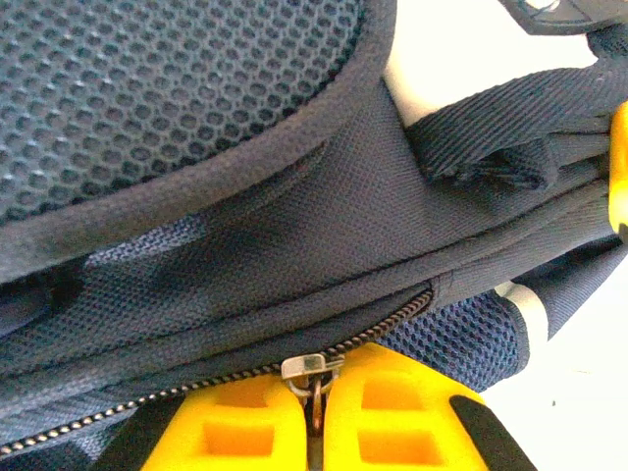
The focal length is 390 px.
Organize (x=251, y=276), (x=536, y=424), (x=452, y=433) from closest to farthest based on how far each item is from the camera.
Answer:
(x=452, y=433), (x=251, y=276), (x=536, y=424)

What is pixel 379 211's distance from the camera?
0.288 feet

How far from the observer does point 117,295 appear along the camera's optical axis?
73 mm

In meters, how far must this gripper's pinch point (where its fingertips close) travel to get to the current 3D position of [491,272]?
0.049

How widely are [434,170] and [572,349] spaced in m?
0.296

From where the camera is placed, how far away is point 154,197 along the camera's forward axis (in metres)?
0.061

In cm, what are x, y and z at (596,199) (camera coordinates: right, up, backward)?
(8.1, 1.0, -10.8)

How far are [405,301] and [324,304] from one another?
20 mm

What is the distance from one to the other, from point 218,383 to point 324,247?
3.4 cm

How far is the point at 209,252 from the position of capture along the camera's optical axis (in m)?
0.079

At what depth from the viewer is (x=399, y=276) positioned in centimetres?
8.6

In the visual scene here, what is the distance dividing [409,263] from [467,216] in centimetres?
2.1

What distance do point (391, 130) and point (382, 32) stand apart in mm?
22

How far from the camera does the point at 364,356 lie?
0.076 meters

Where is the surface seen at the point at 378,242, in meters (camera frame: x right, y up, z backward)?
(0.015, -0.002, -0.087)

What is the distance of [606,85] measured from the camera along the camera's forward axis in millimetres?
89

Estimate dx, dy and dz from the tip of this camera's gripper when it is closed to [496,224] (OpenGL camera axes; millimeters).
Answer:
(46, 32, -2)

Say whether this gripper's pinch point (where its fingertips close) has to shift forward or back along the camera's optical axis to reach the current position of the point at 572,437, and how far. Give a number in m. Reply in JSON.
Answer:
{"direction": "forward", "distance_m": 0.206}

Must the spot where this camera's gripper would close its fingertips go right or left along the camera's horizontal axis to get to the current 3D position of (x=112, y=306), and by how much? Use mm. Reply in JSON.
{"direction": "left", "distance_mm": 39}

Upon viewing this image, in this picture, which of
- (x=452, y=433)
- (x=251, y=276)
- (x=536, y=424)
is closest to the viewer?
(x=452, y=433)

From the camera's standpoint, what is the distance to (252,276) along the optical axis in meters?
0.079

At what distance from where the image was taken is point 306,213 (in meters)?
0.084

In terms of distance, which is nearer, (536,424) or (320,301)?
(320,301)

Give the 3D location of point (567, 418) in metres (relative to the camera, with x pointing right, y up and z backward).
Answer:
(0.200, -0.145, -0.298)

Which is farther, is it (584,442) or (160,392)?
(584,442)
